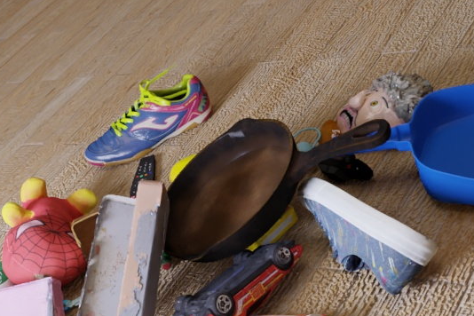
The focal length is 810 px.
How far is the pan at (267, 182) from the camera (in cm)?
102.6
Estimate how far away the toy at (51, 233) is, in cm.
121.6
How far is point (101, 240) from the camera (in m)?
1.101
